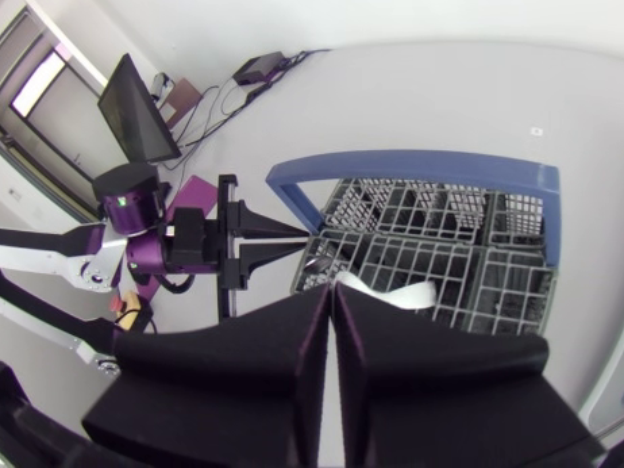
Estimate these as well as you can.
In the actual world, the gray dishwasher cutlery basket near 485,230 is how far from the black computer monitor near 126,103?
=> Approx. 1107 mm.
